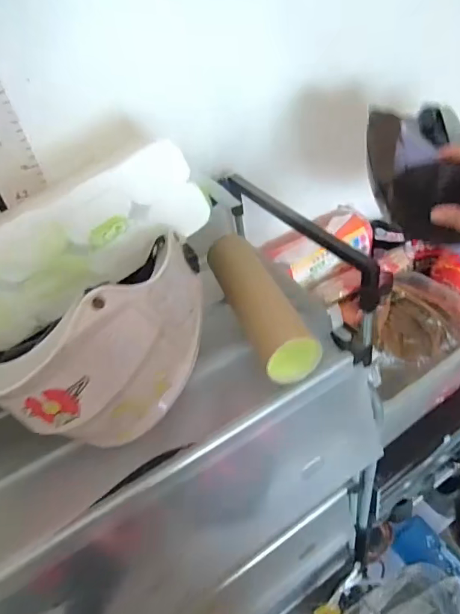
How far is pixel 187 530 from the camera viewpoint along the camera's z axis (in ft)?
1.79

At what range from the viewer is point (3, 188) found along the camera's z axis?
53.5 cm

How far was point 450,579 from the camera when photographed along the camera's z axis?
3.328ft

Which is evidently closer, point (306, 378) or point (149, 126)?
point (306, 378)

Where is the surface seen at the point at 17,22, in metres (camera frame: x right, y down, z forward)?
(-0.210, -0.284, 0.470)

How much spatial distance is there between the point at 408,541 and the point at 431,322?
2.711ft

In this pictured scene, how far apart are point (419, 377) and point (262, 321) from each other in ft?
1.04

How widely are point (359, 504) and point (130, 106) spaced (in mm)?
768

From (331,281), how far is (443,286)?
9.52 inches

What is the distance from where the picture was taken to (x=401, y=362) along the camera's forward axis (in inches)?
27.16

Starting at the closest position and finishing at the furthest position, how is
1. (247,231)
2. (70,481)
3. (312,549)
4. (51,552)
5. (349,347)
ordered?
(51,552), (70,481), (349,347), (247,231), (312,549)

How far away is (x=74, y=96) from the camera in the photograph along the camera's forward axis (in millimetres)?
532

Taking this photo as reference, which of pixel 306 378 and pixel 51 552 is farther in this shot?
pixel 306 378

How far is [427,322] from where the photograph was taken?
0.71m

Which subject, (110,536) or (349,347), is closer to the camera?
(110,536)

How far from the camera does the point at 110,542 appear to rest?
46.4 cm

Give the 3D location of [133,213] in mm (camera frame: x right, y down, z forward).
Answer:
(-96, -94, 467)

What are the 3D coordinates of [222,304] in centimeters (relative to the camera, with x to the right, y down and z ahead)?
(-0.8, -0.3, 62.4)

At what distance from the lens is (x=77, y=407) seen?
386 millimetres

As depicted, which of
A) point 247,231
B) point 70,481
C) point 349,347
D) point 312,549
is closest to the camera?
point 70,481

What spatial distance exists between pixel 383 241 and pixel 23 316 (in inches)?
25.03

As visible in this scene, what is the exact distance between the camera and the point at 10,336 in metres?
0.45

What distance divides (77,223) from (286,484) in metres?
0.41
